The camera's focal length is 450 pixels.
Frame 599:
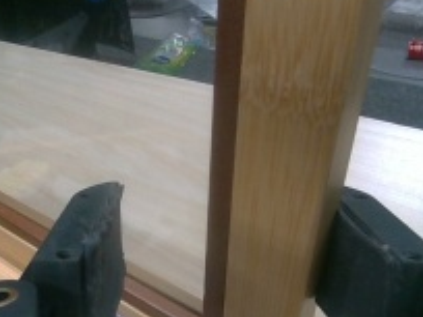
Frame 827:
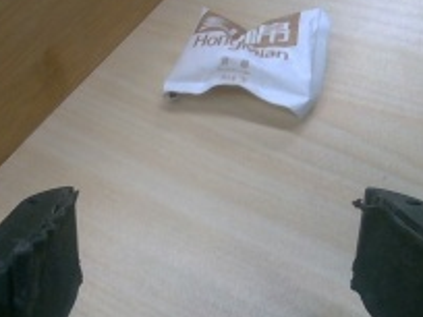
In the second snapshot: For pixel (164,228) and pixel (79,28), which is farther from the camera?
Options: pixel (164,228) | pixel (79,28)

pixel (79,28)

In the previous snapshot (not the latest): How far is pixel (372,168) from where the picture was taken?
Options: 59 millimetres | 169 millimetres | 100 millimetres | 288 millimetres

288 millimetres

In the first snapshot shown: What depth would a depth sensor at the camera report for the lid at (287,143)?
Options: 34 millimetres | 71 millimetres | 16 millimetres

71 millimetres

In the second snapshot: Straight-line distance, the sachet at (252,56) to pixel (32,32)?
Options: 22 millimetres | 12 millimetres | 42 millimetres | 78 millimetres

78 millimetres

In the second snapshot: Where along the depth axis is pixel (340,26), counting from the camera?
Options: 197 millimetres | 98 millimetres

197 millimetres

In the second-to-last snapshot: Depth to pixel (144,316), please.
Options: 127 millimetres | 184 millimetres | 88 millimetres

127 millimetres

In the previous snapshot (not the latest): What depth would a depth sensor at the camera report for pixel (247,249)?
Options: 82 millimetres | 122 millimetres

82 millimetres

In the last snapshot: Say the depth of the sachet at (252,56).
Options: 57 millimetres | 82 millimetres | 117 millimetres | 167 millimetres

167 millimetres

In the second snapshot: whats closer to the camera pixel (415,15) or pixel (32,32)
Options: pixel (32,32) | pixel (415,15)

pixel (32,32)

